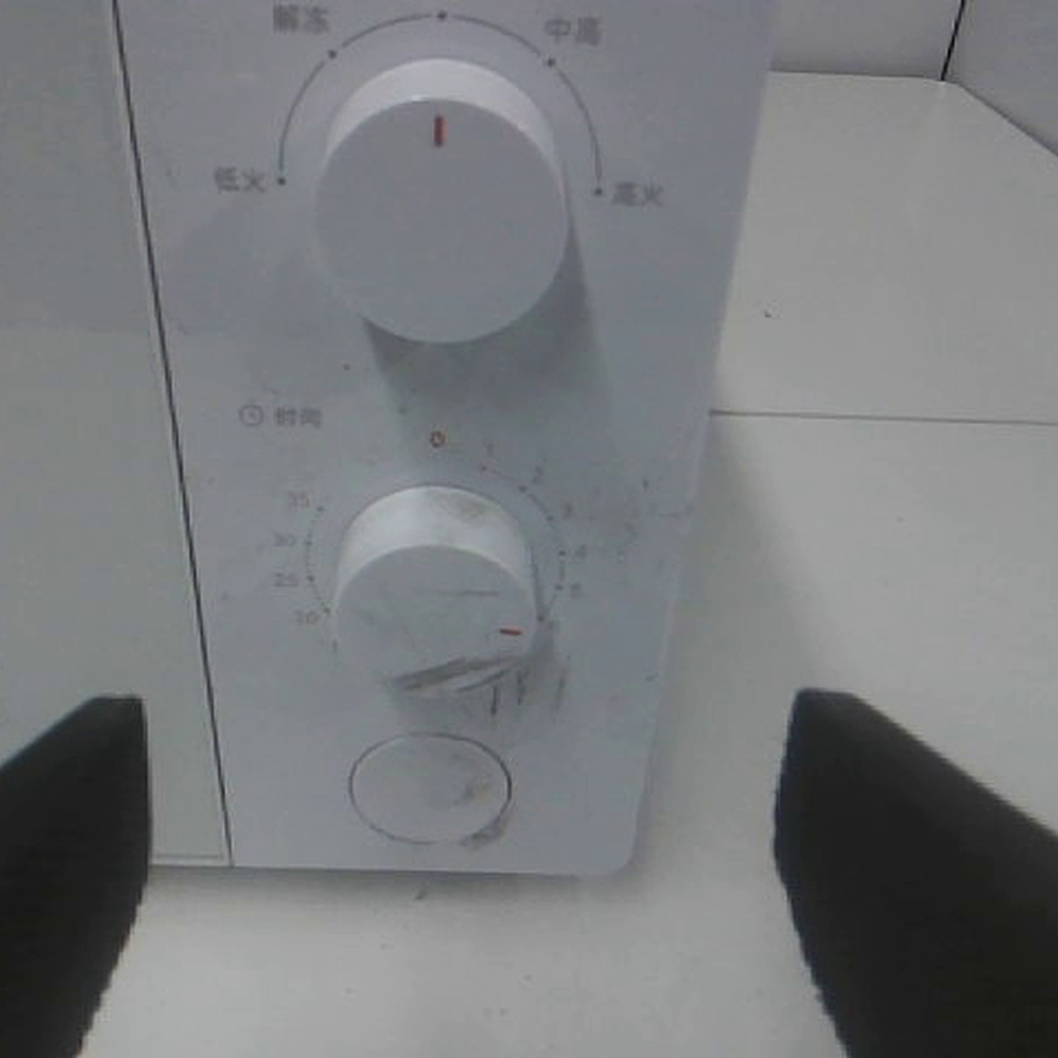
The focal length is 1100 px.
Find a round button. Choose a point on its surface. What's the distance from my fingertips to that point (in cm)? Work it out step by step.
Where the fingertips would meet: pixel (466, 772), depth: about 12.0 cm
Round button: pixel (433, 790), depth: about 24.5 cm
Forward = object depth - fingertip depth = 24.5 - 12.0 = 12.5 cm
Right of the fingertips: about -0.7 cm
Down from the fingertips: about 3.6 cm
Straight-line distance = sqrt(forward^2 + right^2 + down^2) = sqrt(12.5^2 + (-0.7)^2 + 3.6^2) = 13.0 cm
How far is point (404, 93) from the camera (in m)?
0.150
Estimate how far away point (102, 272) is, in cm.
17.9
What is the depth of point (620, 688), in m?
0.228
